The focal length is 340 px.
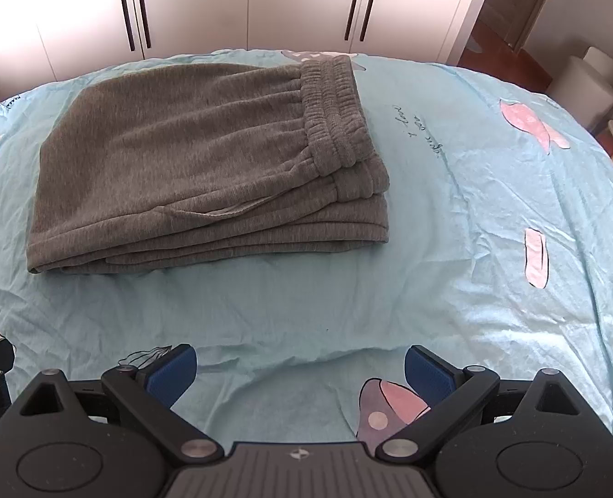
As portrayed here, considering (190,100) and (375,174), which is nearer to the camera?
(375,174)

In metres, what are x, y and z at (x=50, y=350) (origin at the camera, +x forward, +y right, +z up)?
(0.251, -0.245, -0.093)

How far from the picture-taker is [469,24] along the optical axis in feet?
3.75

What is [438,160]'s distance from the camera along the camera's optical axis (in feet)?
1.34

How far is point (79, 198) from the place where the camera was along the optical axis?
29.8 centimetres

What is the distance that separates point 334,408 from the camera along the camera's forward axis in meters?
0.26

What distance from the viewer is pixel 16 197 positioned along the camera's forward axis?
12.79 inches

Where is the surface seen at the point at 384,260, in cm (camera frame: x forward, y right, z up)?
(33.3, 7.7, -1.1)

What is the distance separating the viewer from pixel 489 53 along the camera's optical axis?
1926 mm

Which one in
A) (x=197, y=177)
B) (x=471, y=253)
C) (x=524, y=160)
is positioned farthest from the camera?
(x=524, y=160)

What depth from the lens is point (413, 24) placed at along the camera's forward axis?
1.15 metres

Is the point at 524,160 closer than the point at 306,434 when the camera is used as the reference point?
No

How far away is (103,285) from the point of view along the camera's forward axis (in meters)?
0.29

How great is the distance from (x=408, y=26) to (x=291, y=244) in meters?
1.33

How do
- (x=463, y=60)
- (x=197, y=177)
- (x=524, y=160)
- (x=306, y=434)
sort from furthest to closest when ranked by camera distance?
(x=463, y=60) > (x=524, y=160) > (x=197, y=177) > (x=306, y=434)

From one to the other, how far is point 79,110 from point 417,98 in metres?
0.46

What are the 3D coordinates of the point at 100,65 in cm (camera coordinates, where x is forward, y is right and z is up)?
(105.9, -82.4, 75.7)

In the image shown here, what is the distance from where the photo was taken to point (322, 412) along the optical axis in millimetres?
259

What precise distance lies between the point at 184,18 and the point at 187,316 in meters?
1.22

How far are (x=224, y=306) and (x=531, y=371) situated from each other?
1.046 feet

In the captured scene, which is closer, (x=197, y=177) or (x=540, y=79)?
(x=197, y=177)

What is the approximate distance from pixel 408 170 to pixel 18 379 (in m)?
0.49
